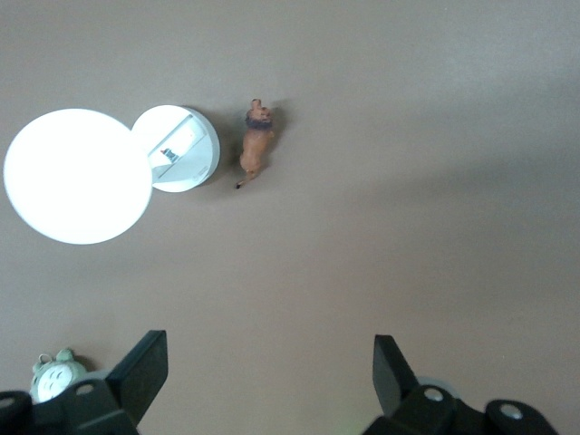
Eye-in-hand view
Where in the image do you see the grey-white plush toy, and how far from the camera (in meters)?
55,373, 0.589 m

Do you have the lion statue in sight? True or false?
True.

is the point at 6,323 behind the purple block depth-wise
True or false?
I can't see the purple block here.

